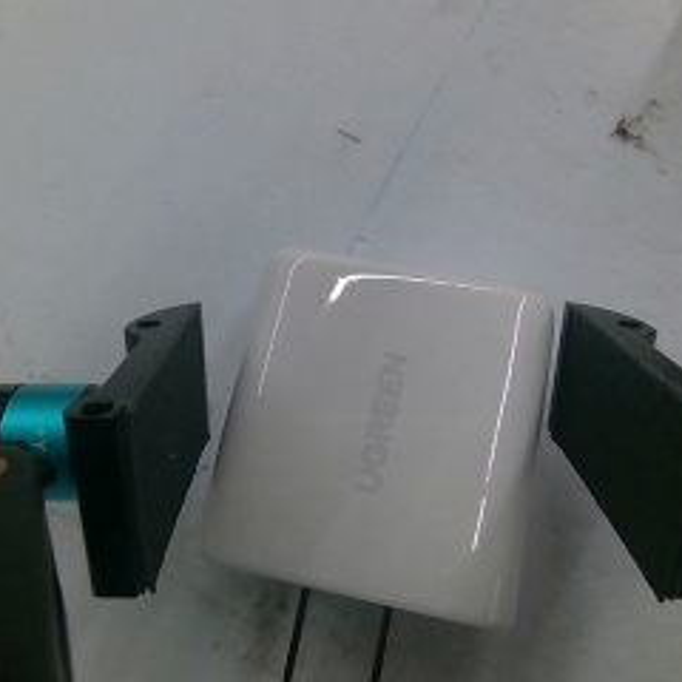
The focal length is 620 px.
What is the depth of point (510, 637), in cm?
10.8
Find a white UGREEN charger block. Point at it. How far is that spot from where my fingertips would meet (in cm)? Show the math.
Where the fingertips would meet: at (379, 381), depth ≈ 11.4 cm
White UGREEN charger block: at (365, 504), depth ≈ 9.1 cm
Ahead = object depth - fingertip depth = 9.1 - 11.4 = -2.3 cm
Right of the fingertips ≈ -0.4 cm
Down from the fingertips ≈ 1.7 cm
Distance = √(ahead² + right² + down²) = √((-2.3)² + (-0.4)² + 1.7²) = 2.9 cm
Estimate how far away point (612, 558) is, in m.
0.110
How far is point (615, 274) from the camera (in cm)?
12.2
